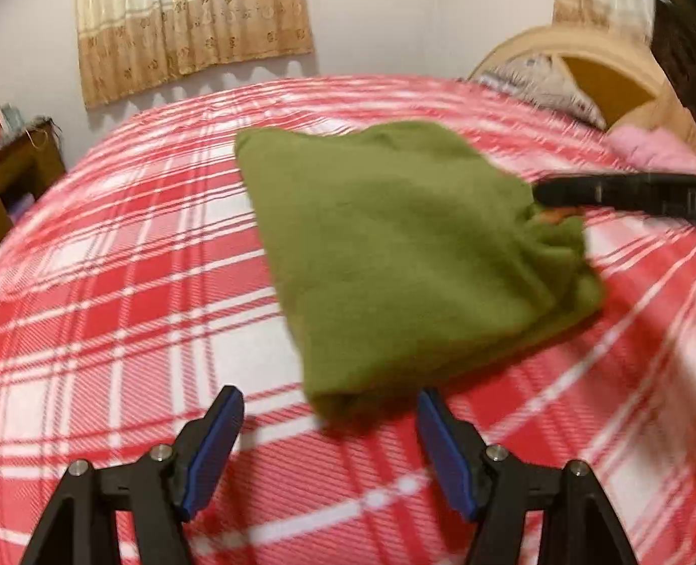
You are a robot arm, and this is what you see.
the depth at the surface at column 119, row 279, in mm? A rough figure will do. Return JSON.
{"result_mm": 185}
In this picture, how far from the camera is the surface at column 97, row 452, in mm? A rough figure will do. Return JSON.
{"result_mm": 95}
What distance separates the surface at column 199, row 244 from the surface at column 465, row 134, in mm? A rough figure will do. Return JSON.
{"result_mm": 450}
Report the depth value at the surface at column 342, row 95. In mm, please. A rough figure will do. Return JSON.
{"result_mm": 679}
